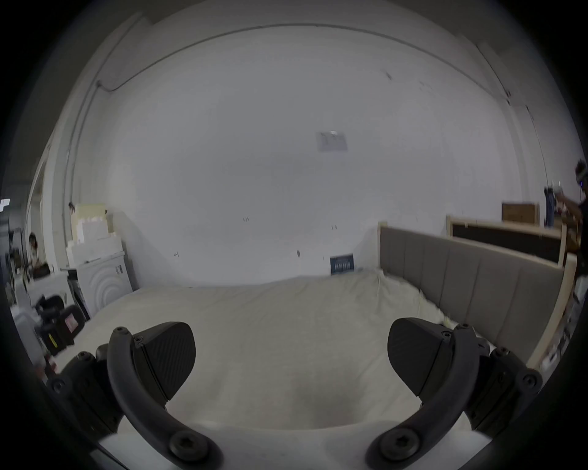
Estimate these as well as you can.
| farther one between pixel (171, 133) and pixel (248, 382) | pixel (171, 133) |
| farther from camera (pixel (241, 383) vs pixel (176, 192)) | pixel (176, 192) |
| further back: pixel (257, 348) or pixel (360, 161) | pixel (360, 161) |
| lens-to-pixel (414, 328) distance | 2.5 inches |
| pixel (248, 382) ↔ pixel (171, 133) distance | 68.2 inches |
